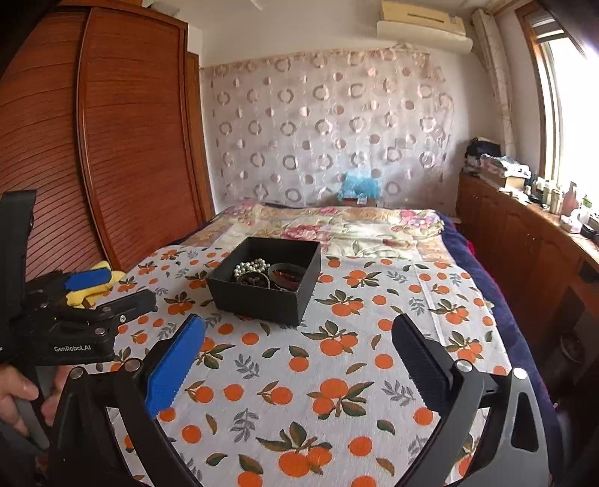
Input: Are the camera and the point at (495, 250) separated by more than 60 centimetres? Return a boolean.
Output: True
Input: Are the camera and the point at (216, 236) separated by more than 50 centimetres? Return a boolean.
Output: True
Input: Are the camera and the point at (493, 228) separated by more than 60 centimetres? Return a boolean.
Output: True
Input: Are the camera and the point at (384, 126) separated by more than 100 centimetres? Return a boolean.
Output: True
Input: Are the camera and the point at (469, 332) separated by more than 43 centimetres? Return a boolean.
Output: False
